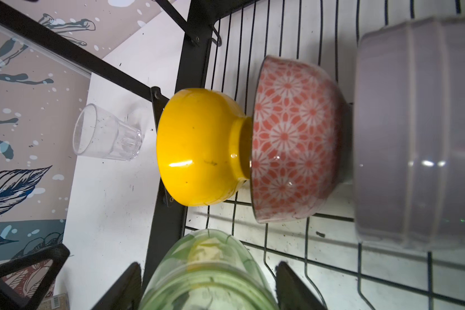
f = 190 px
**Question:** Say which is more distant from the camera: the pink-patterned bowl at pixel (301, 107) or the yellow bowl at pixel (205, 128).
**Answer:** That would be the yellow bowl.

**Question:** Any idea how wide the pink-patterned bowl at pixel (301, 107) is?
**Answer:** My estimate is 4.6 cm.

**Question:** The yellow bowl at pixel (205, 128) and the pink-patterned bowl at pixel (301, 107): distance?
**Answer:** It's about 6.8 cm.

